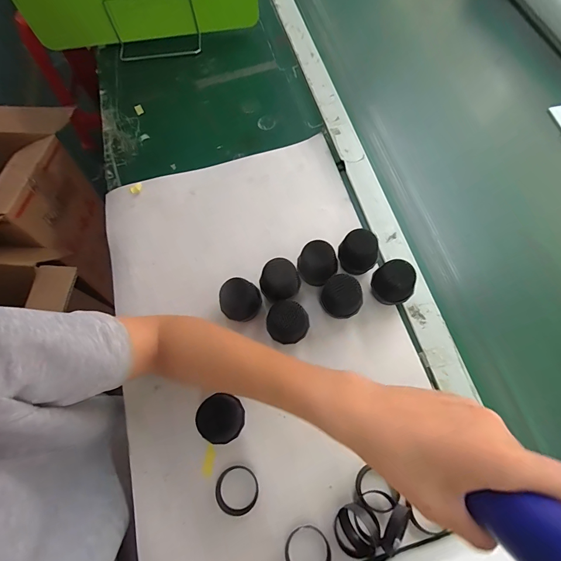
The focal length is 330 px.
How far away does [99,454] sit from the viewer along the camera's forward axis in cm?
39.3

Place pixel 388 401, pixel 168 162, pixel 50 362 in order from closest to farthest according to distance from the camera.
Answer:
pixel 388 401 < pixel 50 362 < pixel 168 162

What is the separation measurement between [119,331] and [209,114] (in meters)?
0.406

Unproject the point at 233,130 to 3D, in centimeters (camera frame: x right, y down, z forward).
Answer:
(-7.5, -24.1, 53.0)

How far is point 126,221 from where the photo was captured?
1.540ft

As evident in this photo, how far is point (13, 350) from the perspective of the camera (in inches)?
8.86

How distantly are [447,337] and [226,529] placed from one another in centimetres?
32.2

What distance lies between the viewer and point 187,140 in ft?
1.746

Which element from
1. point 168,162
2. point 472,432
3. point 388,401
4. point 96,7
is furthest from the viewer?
point 96,7

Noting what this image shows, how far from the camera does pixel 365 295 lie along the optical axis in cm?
41.8

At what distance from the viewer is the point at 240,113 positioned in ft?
1.779

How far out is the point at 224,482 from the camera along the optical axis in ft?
1.155

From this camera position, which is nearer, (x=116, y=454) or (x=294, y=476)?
(x=294, y=476)

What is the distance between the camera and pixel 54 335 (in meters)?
0.249

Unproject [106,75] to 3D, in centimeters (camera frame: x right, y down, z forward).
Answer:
(-33.1, -39.0, 62.9)

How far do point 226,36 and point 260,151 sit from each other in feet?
0.892

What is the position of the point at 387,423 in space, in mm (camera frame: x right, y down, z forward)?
(67, 89, 209)

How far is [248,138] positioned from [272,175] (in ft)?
0.266

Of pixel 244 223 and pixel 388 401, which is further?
pixel 244 223

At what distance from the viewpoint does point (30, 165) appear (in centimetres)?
80.6

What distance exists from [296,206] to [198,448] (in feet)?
1.079

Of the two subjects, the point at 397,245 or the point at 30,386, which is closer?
the point at 30,386

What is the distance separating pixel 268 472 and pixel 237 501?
0.135 ft
